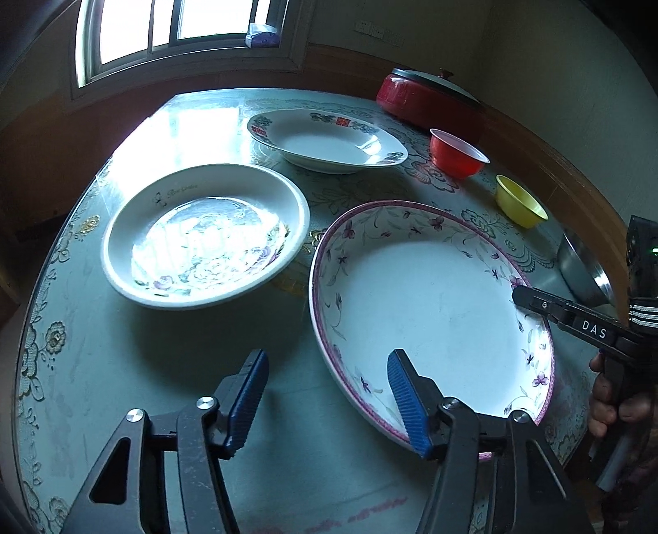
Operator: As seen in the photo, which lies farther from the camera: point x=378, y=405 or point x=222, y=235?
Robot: point x=222, y=235
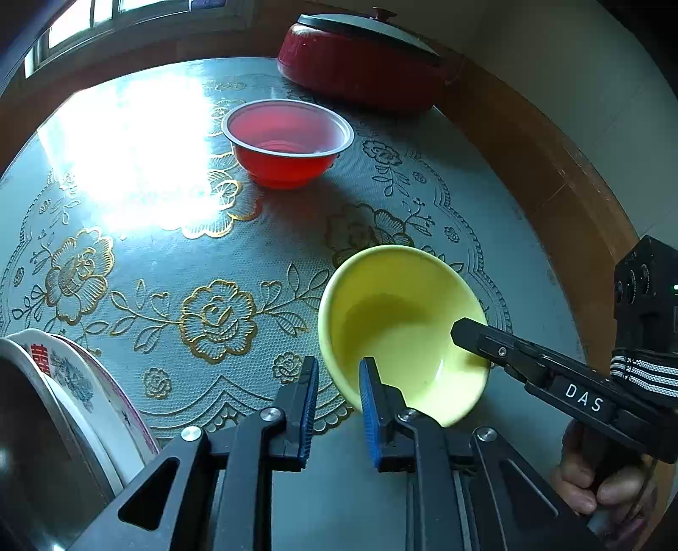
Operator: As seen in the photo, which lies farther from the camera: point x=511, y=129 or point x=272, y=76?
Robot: point x=511, y=129
